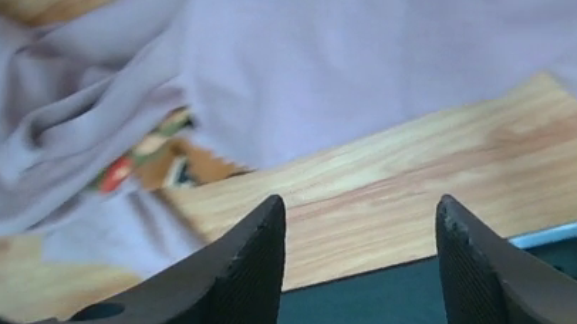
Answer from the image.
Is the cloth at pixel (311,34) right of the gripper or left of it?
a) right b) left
b
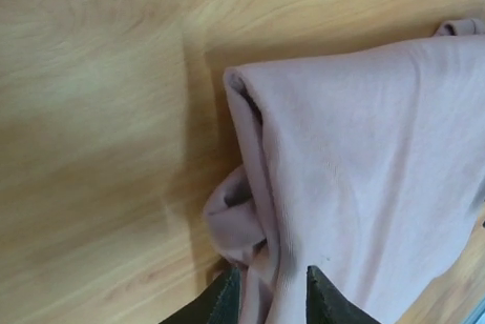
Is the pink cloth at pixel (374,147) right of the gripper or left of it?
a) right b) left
a
